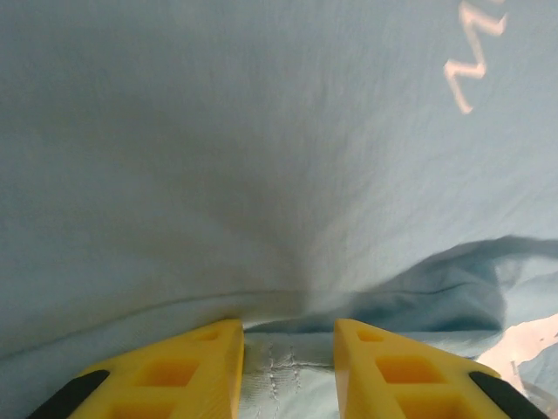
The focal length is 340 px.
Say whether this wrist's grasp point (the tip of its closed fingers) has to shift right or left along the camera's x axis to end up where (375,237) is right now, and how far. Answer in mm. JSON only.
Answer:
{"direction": "right", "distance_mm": 30}

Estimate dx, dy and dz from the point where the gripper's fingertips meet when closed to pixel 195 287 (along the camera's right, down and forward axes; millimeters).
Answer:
(-25, -14, 1)

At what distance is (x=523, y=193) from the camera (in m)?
0.146

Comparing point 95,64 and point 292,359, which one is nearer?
point 95,64

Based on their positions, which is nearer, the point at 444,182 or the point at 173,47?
the point at 173,47

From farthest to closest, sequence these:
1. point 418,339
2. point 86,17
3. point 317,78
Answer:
point 418,339, point 317,78, point 86,17

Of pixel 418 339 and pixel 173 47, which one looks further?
pixel 418 339

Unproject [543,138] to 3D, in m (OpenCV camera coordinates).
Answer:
(0.108, -0.030, 0.141)

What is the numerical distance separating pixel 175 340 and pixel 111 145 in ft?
0.150

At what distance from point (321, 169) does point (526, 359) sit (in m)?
0.172

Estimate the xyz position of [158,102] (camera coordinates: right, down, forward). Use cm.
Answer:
(-2.8, -2.4, 7.7)

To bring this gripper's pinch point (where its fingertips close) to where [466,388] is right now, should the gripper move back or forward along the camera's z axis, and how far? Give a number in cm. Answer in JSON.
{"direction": "back", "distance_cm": 3.5}

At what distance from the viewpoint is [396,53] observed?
100 millimetres

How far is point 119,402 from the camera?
5.7cm

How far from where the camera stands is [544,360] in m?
0.190

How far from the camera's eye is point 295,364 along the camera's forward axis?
0.346 ft

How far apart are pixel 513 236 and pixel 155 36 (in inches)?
6.28

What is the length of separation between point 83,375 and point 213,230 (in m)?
0.042

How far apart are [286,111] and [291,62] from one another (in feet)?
0.040

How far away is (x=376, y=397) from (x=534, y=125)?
135 millimetres

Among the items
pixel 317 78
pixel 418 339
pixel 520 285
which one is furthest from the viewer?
pixel 520 285

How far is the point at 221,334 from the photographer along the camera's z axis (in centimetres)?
8.0

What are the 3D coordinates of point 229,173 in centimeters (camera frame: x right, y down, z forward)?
(-1.4, -0.9, 8.9)

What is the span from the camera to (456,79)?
11.2 cm

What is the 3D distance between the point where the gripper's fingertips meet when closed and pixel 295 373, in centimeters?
2.1

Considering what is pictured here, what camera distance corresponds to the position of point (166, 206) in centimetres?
8.4

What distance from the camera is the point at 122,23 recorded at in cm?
7.0
